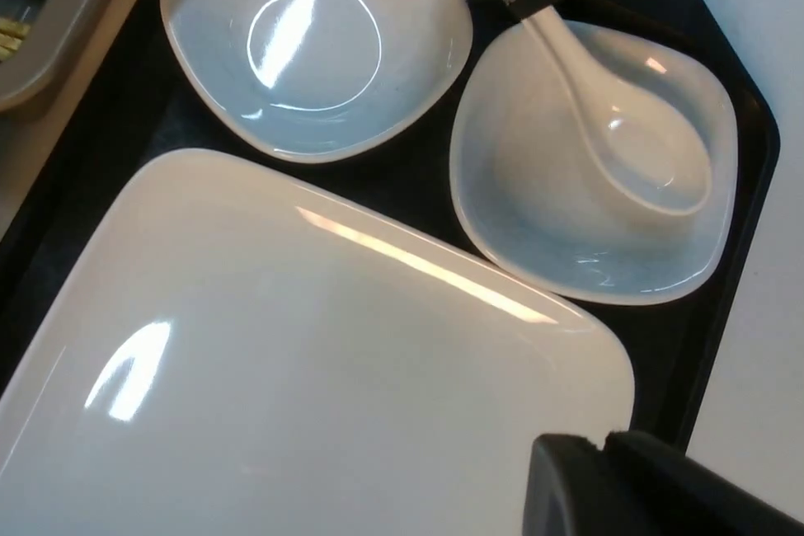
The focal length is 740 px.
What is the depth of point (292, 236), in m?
0.32
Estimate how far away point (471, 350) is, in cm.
32.1
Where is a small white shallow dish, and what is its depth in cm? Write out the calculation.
Pixel: (317, 70)
Edges: (189, 79), (455, 79)
Size in pixels = 455 − 189 = 266 px
Actual size ≈ 11.6 cm
Distance from the camera = focal length × actual size / size in pixels = 740 × 11.6 / 266 = 32.3 cm
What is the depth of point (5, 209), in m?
0.32
